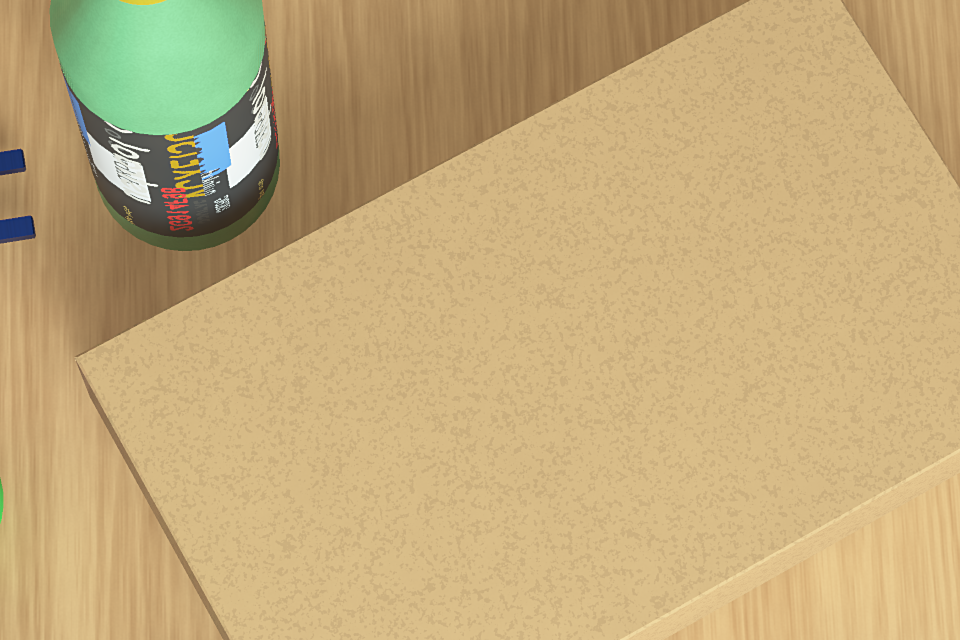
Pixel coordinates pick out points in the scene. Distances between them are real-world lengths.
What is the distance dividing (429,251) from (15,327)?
0.452ft

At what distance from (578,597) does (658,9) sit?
0.685 feet

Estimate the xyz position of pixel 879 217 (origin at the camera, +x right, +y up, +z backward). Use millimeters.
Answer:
(119, 31, -940)

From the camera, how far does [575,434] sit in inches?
36.20

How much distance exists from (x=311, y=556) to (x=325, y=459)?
29 mm

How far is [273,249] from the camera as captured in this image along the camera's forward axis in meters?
0.985

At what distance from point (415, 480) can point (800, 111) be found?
0.162 m

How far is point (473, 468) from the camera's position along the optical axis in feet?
3.005

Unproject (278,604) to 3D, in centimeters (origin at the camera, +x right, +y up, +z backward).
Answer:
(-5.8, -8.2, -90.4)

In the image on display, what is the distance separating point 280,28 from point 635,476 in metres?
0.197

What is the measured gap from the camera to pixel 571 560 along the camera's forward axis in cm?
90.9

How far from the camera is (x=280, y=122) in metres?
0.996

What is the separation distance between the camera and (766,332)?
929 millimetres

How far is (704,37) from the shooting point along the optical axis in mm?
954

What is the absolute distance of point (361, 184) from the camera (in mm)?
991

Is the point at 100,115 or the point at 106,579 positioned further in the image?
the point at 106,579

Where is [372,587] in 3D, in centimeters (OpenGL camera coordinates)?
(-3.1, -7.7, -90.6)

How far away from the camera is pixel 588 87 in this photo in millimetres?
948

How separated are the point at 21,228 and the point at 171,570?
11.6 cm

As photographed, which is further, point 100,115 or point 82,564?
point 82,564
